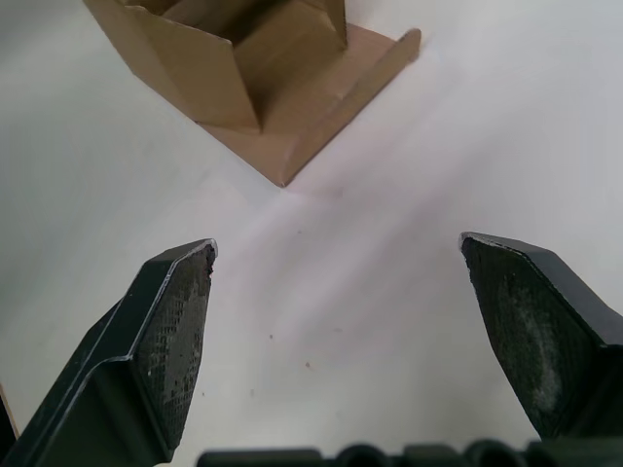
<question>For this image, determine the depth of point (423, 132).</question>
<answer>The depth is 15.9 cm.</answer>
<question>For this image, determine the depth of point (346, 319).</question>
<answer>The depth is 12.9 cm.</answer>
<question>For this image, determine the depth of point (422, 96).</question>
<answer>The depth is 16.7 cm.</answer>
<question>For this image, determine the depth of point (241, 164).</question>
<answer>The depth is 17.1 cm.</answer>
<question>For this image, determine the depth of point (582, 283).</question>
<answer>The depth is 6.8 cm.</answer>
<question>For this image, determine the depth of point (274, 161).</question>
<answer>The depth is 17.4 cm.</answer>
